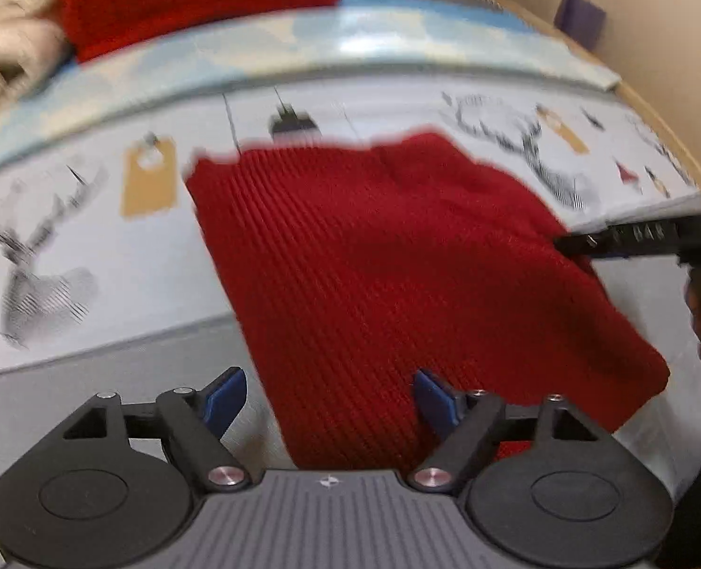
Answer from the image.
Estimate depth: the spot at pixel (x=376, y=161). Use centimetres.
I'd estimate 23.4 centimetres.

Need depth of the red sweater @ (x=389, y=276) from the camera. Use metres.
It's roughly 0.184 metres from the lens.

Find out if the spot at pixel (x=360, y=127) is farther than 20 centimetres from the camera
yes

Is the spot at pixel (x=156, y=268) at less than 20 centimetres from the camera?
no

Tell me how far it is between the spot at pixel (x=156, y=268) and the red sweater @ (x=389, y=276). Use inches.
Close to 7.6 inches.

